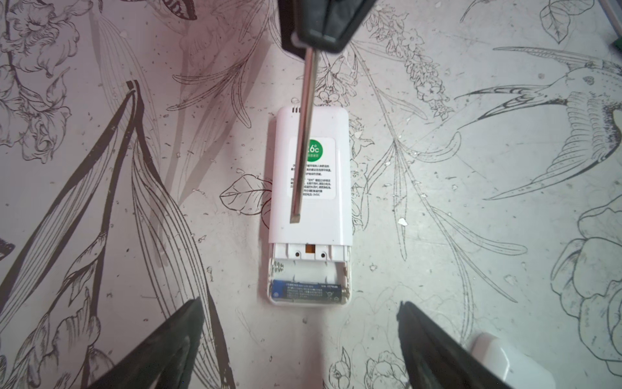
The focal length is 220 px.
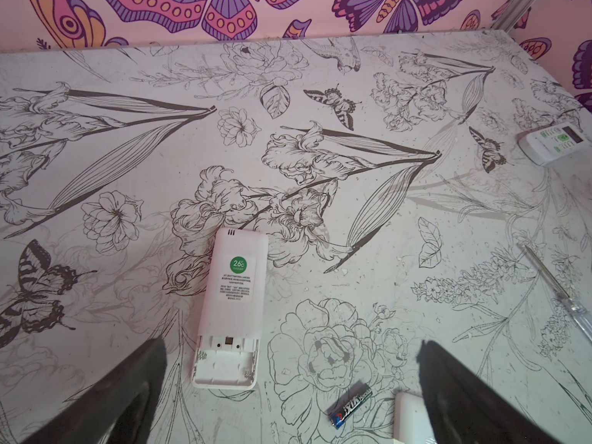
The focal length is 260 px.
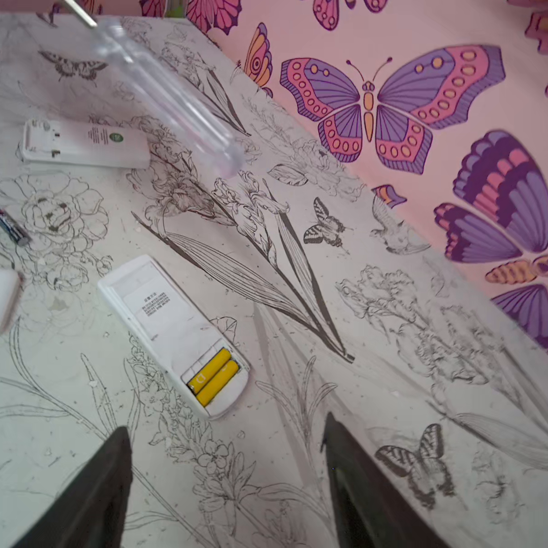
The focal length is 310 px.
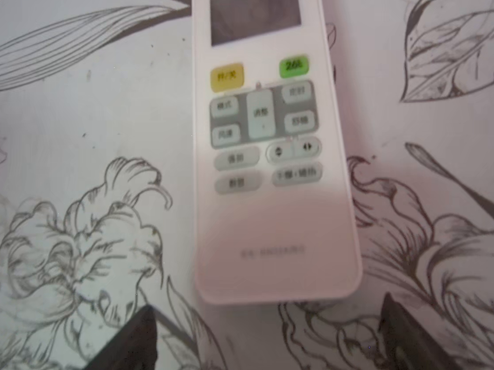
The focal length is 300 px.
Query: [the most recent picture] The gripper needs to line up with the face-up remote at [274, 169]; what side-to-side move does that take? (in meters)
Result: Right by 0.003 metres.
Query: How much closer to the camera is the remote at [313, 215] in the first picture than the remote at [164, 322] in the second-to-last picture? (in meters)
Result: 0.122 metres.
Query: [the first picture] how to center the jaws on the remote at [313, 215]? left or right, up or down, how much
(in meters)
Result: Right by 0.011 metres, up by 0.012 metres.
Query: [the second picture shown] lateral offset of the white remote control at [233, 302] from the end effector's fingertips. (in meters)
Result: Left by 0.048 metres.
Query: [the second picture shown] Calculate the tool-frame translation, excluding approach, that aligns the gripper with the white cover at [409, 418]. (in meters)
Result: Right by 0.104 metres, down by 0.163 metres.
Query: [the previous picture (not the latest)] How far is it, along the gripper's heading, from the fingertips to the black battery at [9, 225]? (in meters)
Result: Approx. 0.198 metres.
